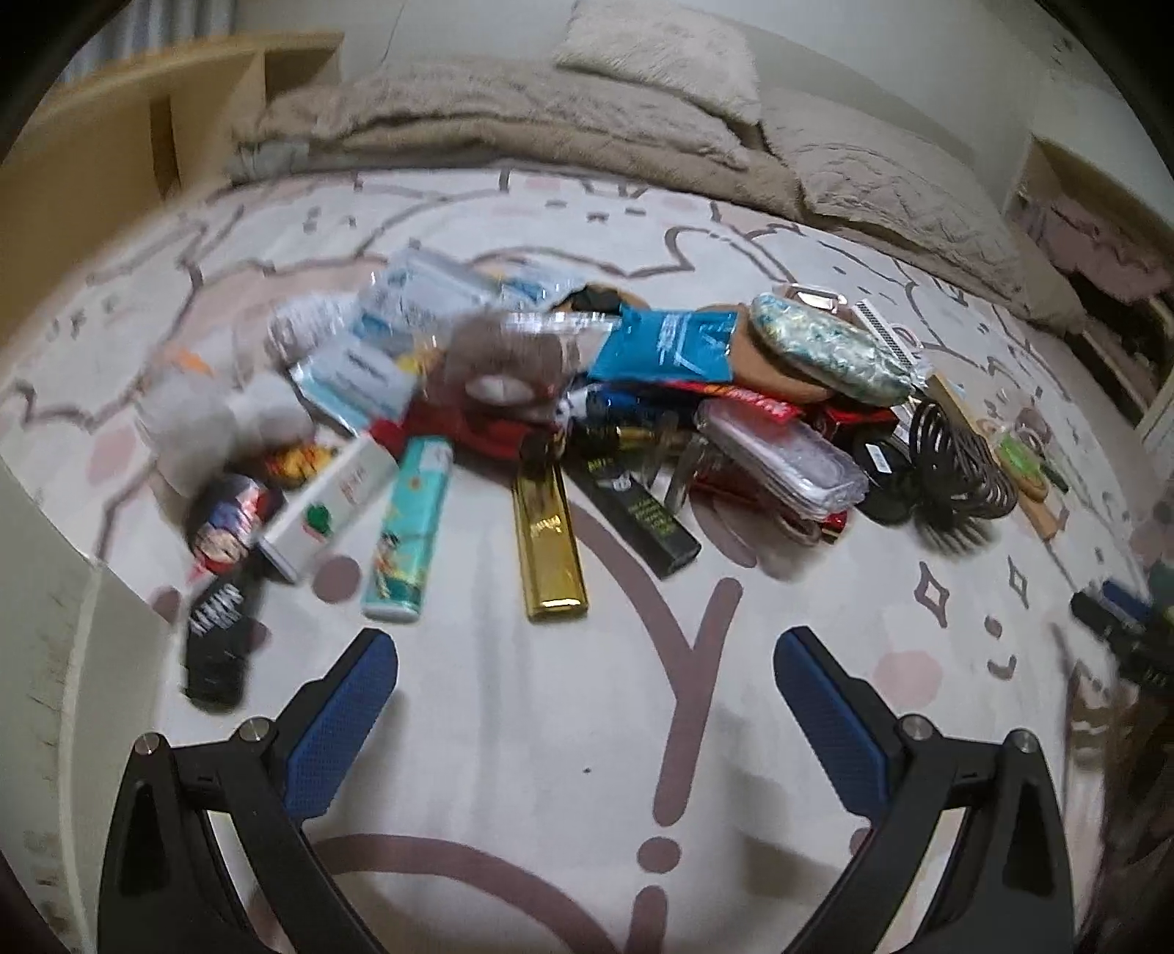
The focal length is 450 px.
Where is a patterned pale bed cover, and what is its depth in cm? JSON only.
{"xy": [588, 808], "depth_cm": 10.9}
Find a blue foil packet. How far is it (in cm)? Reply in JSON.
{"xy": [672, 346], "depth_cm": 20.0}
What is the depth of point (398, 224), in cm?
34.0
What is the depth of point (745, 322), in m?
0.238
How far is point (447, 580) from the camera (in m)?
0.153
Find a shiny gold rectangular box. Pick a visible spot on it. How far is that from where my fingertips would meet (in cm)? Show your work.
Where the fingertips would meet: at (581, 620), depth ≈ 13.1 cm
Shiny gold rectangular box: at (551, 547), depth ≈ 16.2 cm
Forward = object depth - fingertip depth = 16.2 - 13.1 = 3.1 cm
Right of the fingertips ≈ -1.1 cm
Down from the fingertips ≈ -1.9 cm
Total distance = √(forward² + right² + down²) = √(3.1² + (-1.1)² + (-1.9)²) = 3.8 cm
